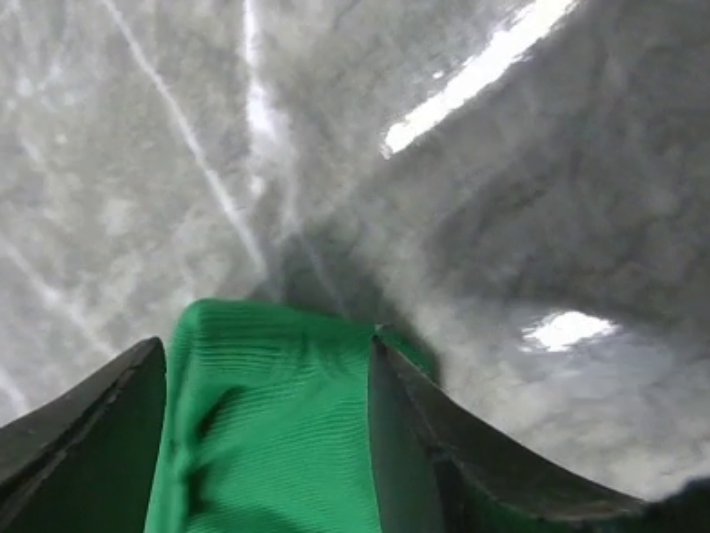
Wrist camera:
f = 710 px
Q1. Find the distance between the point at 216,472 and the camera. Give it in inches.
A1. Approximately 9.4 in

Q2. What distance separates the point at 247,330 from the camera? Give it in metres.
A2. Approximately 0.170 m

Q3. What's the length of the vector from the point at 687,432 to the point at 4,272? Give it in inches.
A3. Approximately 10.1 in

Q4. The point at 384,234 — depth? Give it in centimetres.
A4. Approximately 15.7 cm

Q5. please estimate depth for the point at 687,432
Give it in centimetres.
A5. Approximately 13.9 cm

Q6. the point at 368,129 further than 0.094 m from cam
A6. Yep

